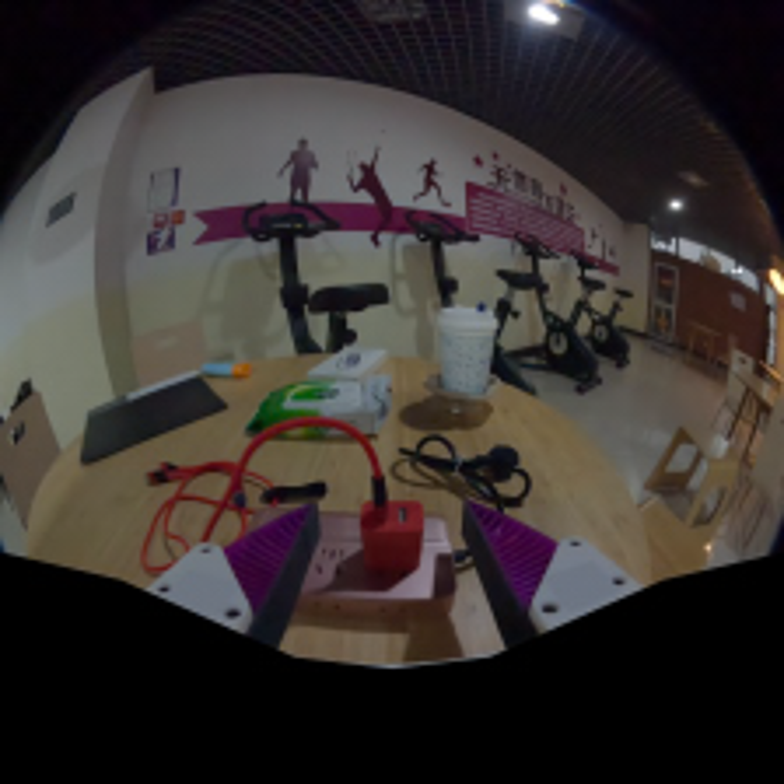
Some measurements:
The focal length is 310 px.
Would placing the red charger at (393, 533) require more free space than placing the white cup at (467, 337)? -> No.
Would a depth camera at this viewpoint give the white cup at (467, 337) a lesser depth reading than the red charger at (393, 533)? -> No.
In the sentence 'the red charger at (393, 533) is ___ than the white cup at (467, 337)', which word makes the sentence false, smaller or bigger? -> Bigger.
